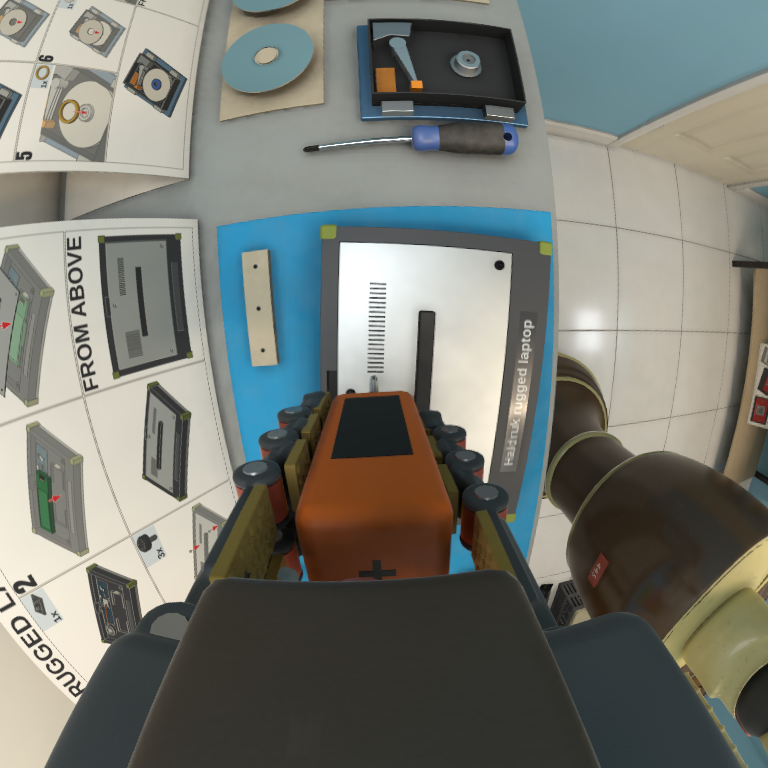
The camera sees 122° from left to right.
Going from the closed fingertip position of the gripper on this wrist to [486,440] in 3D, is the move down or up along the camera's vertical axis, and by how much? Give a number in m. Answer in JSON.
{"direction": "down", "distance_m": 0.025}

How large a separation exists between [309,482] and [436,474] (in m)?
0.037

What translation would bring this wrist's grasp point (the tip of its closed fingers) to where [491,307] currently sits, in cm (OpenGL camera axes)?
(9.9, 9.6, -13.7)

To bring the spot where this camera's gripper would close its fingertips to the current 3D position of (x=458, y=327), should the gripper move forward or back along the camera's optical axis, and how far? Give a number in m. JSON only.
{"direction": "forward", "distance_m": 0.141}

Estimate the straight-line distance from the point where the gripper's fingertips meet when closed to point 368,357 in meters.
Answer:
0.155

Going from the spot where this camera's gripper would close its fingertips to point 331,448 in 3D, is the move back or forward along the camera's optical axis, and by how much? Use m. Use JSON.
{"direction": "back", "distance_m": 0.047}

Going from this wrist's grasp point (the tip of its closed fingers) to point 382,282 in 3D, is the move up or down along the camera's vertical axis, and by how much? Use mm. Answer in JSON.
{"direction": "up", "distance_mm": 114}

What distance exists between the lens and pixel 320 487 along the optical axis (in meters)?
0.095

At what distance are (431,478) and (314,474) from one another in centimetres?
3.4

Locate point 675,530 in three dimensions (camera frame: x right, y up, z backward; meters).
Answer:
(0.430, -0.216, -0.381)

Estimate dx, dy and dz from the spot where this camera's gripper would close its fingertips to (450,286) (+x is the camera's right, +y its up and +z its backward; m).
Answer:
(0.061, 0.112, -0.132)

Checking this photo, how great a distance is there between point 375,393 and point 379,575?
103 millimetres

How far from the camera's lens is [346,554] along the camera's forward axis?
86mm

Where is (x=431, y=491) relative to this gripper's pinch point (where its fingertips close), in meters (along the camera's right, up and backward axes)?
(0.017, 0.001, 0.076)

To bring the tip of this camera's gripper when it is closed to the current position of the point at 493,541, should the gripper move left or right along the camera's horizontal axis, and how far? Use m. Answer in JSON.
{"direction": "right", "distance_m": 0.033}

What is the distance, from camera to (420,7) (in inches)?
9.61

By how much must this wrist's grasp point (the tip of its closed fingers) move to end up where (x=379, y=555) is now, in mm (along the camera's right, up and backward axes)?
(3, -15, 80)

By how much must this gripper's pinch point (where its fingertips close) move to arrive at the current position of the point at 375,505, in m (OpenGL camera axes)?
(0.002, -0.001, 0.080)

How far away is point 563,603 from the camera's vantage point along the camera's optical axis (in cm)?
144.6

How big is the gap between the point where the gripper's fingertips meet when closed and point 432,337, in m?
0.157
